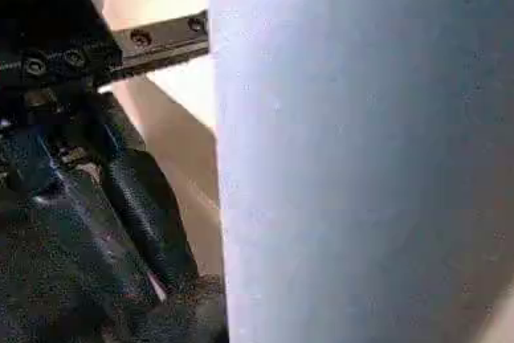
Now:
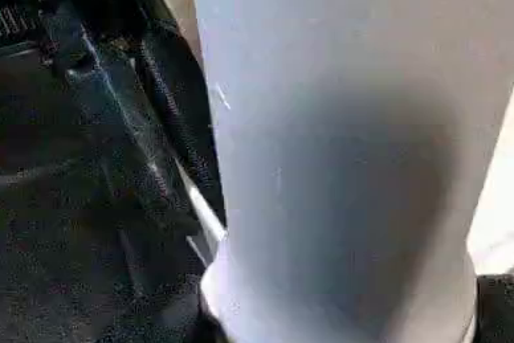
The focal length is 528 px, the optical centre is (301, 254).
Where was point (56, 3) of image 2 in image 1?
[18, 130]
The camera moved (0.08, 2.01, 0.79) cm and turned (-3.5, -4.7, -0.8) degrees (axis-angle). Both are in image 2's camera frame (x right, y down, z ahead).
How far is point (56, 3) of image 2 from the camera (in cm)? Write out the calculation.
Match in image 1: (18, 130)
Lens distortion: small
Without the rotation = (18, 130) rotated by (3.5, 4.7, 0.8) degrees = (69, 97)
Disparity in y = 97 - 3 = 94 px
Pixels from centre = 97 - 254 = -157 px
Depth = (focal length · move down - pixels from centre · move ahead) / disparity = (528 · 2.01 - (-157) · 0.79) / 94 = (1061.28 - (-124.03)) / 94 = 1185.31 / 94 = 12.6 cm
